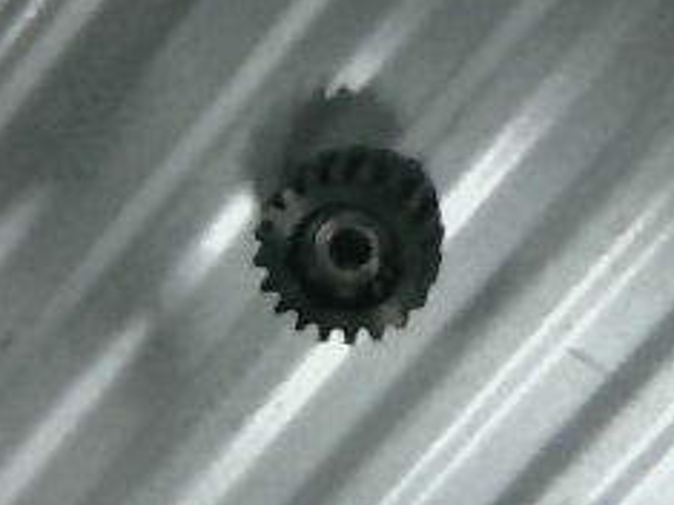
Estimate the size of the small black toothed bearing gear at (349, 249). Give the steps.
Real span ≈ 2.2 cm
Endpoints: (349, 147), (349, 342)
Span in pixels = 342 - 147 = 195 px
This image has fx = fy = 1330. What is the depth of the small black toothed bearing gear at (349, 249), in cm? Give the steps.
Distance = focal length · real span / span in pixels = 1330 · 2.2 / 195 = 15.0 cm
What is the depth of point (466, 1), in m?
0.16
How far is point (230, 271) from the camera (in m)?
0.16
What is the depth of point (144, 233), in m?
0.16
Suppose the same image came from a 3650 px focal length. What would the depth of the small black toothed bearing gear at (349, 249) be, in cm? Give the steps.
Distance = focal length · real span / span in pixels = 3650 · 2.2 / 195 = 41.2 cm
